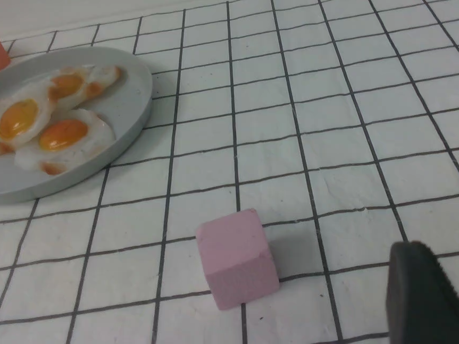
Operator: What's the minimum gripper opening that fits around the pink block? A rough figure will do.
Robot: 3 cm
